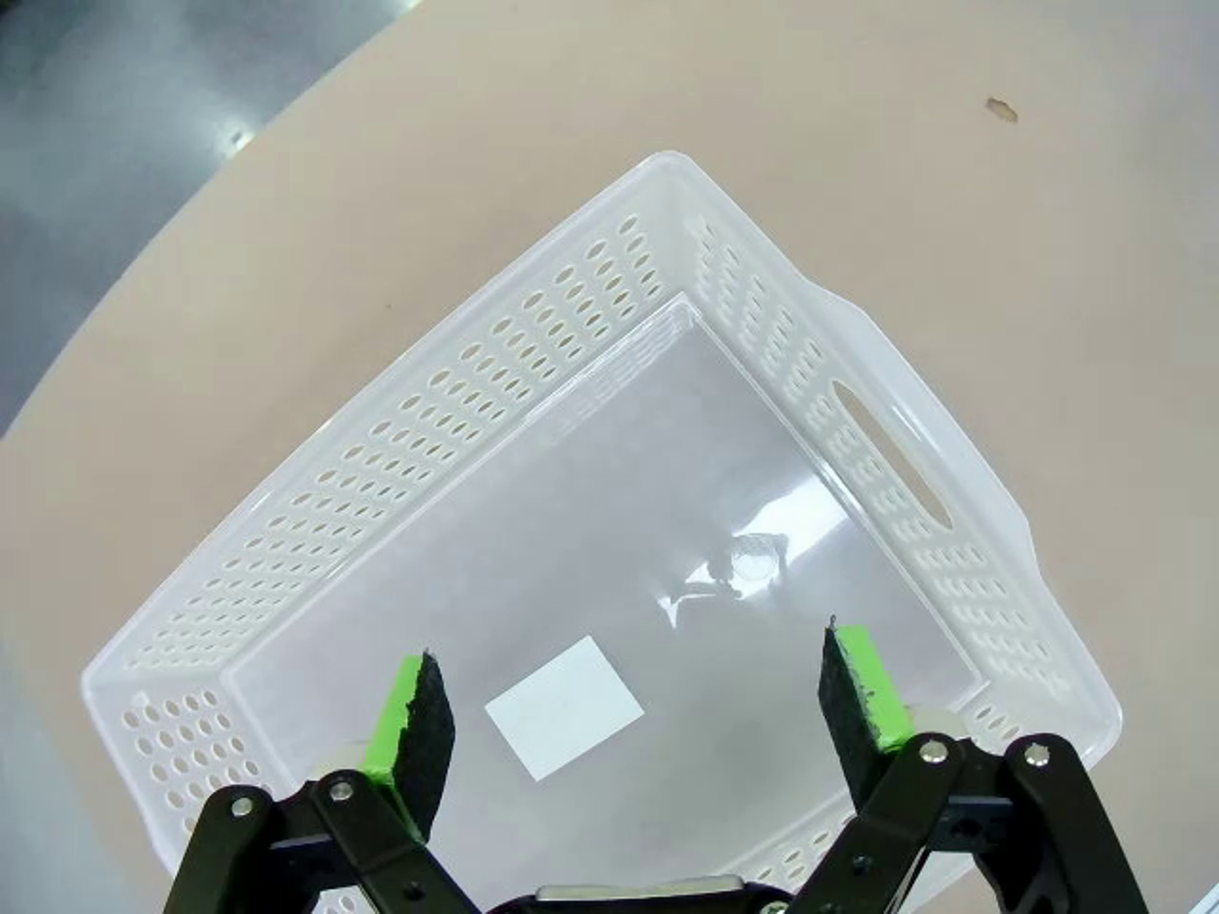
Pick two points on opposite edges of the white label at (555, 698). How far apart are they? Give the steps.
Real size ≈ 3.5 cm
Edge pixels: (537, 671), (589, 747)
Apparent size = √((589 - 537)² + (747 - 671)²) = 92 px
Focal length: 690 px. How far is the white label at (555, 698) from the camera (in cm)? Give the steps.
Distance = focal length × real size / apparent size = 690 × 3.5 / 92 = 26.2 cm
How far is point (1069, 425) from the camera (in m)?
0.223
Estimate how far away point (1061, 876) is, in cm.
6.4
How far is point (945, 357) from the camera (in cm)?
23.3
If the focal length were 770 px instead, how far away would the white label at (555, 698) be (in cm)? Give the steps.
Distance = focal length × real size / apparent size = 770 × 3.5 / 92 = 29.3 cm
